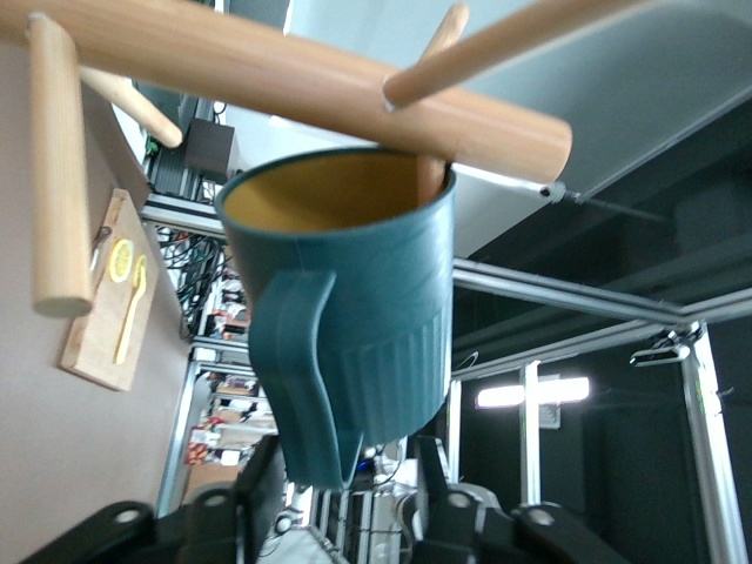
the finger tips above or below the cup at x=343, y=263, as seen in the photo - below
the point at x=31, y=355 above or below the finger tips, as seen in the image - above
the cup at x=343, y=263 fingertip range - 3.1 in
